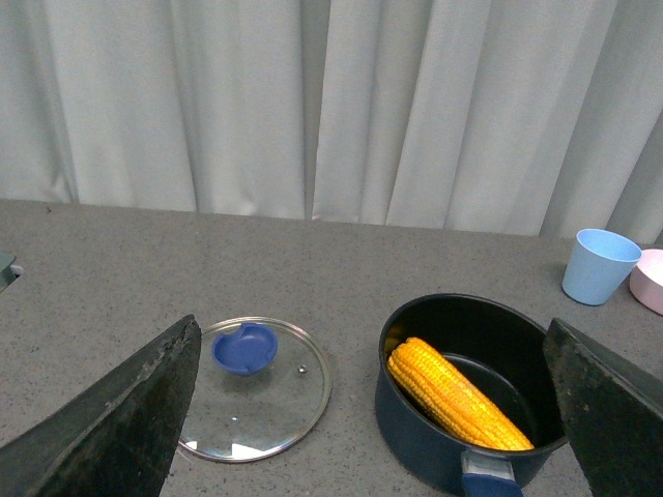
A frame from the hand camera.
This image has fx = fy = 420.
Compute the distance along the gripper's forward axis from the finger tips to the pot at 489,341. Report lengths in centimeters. Roughly 24.6 centimeters
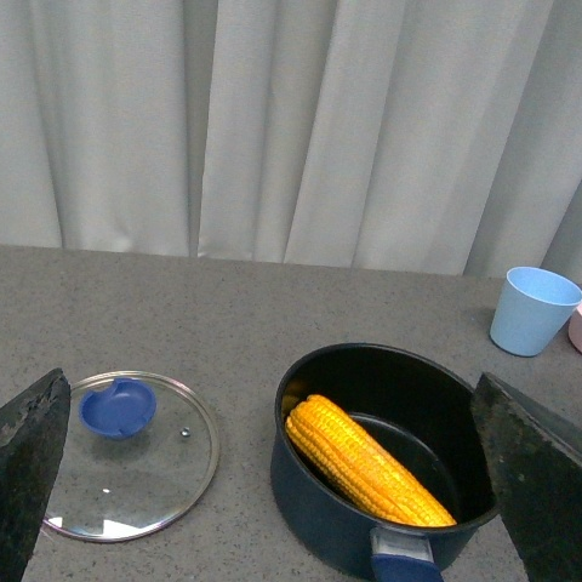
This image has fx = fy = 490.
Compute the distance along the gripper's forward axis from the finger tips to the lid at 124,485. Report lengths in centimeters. Roughly 18.2 centimeters
